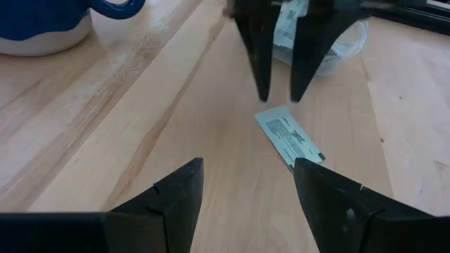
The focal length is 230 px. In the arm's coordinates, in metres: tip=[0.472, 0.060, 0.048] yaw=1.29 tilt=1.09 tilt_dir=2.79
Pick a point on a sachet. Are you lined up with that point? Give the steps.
Sachet: at (288, 137)
Where the gripper would land if lowered straight down: (230, 209)
Offset right in the image ≈ 0.050 m
Offset up in the image ≈ 0.064 m
Image right, in the arm's axes = (cos(yaw), sin(yaw)) = (cos(1.29), sin(1.29)) = (0.277, 0.961)
Image up, in the arm's axes = (-sin(yaw), cos(yaw)) = (-0.961, 0.277)
Move = offset right × image right + offset up × image up = 0.050 × (0.277, 0.961) + 0.064 × (-0.961, 0.277) = (-0.048, 0.066) m
Goal = tip + move = (0.472, 0.060) + (-0.048, 0.066) = (0.424, 0.126) m
Distance to move = √((-0.048)² + 0.066²) = 0.082 m
Lined up (within 0.02 m)? 0.082 ≥ 0.02, so no
